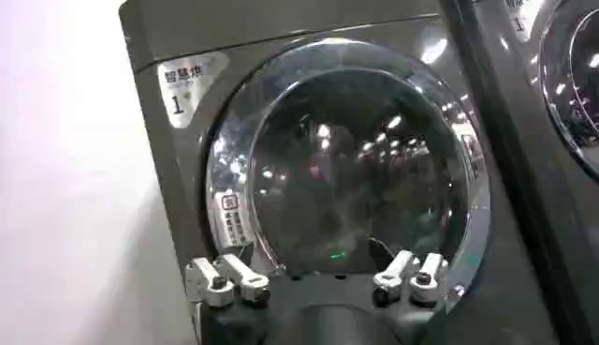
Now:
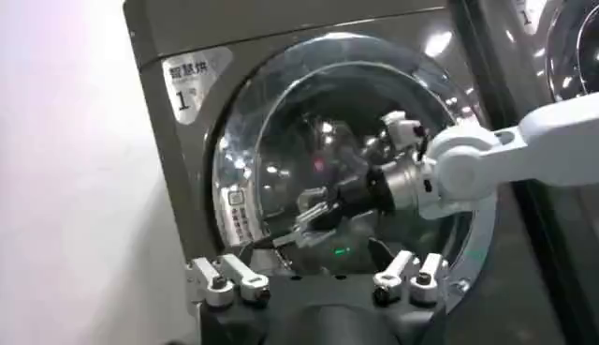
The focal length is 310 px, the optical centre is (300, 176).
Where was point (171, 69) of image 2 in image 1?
[166, 74]
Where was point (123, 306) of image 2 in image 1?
[116, 310]
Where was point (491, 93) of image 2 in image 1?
[486, 99]
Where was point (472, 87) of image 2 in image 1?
[466, 94]
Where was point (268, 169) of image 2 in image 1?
[263, 173]
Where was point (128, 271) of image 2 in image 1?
[122, 275]
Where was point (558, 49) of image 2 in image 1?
[551, 56]
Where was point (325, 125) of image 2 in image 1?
[321, 129]
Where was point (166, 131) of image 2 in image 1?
[160, 136]
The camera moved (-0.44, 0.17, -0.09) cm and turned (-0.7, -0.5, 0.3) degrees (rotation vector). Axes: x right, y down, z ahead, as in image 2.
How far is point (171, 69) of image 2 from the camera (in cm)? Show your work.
Match in image 1: (166, 74)
Lens distortion: small
Without the rotation = (166, 74) rotated by (0.7, 0.5, -0.3) degrees = (168, 71)
Parallax in x = 168 - 171 = -3 px, too small to triangulate
Depth ≈ 53.2 cm
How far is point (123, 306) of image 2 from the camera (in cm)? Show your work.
Match in image 1: (116, 310)
Lens distortion: small
Without the rotation = (116, 310) rotated by (0.7, 0.5, -0.3) degrees = (121, 306)
Parallax in x = 121 - 123 = -2 px, too small to triangulate
Depth ≈ 124.8 cm
